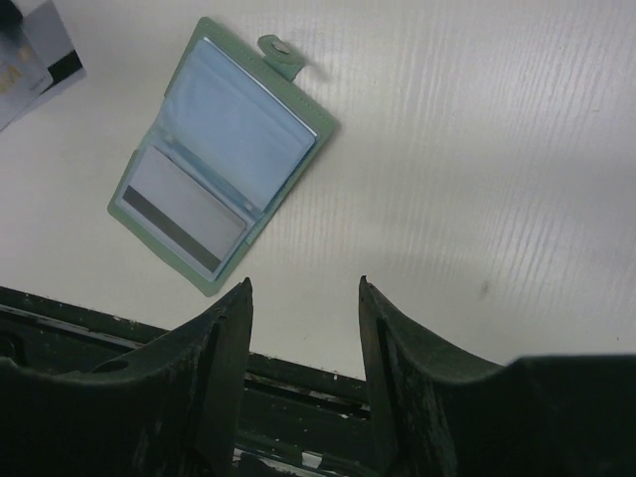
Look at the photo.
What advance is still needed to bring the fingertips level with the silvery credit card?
Ignoring sideways offset, the silvery credit card is ahead of the fingertips along the gripper's axis by 19.6 cm.
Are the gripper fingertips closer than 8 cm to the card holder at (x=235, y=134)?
no
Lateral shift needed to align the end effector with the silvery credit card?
Taken left-right from the claw, the silvery credit card is located 21.0 cm left.
